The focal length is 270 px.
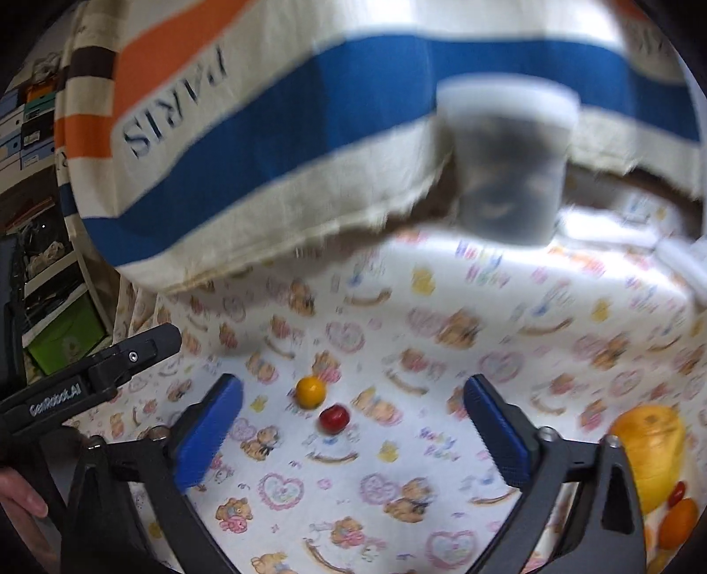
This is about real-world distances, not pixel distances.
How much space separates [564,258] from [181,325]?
426 mm

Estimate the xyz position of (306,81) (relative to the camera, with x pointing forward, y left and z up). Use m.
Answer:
(0.110, 0.026, 0.117)

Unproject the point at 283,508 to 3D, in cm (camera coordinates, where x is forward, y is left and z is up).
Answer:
(14.9, 5.2, -15.4)

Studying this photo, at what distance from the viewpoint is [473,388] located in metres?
0.100

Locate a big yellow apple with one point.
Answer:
[649,442]

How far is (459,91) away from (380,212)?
9.3 centimetres

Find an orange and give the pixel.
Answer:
(678, 520)

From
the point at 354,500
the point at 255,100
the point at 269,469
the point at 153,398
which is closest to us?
the point at 255,100

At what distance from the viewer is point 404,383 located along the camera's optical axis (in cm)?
22.5

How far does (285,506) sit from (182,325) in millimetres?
278

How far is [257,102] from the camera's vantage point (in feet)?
0.416

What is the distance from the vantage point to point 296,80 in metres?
0.112

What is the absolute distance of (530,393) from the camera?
0.181 meters

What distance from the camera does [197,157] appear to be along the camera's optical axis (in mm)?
156

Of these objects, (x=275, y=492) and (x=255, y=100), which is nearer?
(x=255, y=100)

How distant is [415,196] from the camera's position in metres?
0.159

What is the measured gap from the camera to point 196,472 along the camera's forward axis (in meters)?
0.063

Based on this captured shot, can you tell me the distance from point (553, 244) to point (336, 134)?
160mm

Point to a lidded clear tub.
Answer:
(508, 167)

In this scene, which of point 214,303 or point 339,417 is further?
point 214,303
